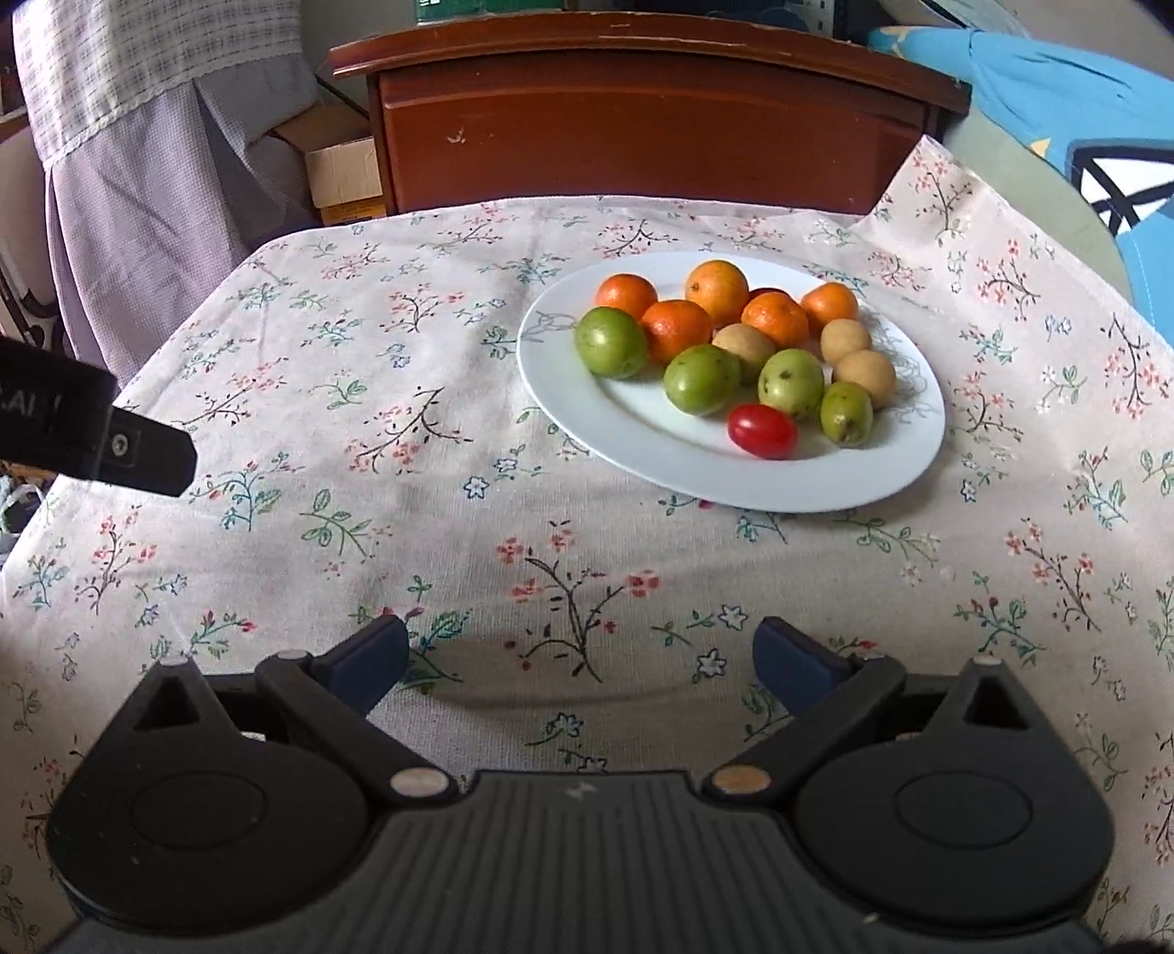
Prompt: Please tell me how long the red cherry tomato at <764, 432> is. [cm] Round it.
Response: 3 cm

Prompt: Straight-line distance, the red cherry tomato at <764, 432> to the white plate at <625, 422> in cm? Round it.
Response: 5 cm

